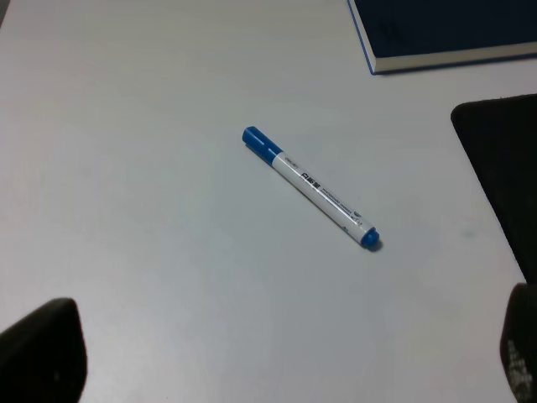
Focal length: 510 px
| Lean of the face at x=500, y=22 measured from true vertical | 89 degrees |
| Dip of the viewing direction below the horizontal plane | 58 degrees |
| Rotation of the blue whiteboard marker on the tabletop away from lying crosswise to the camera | 47 degrees |
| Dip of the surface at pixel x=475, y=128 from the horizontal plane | 1 degree |
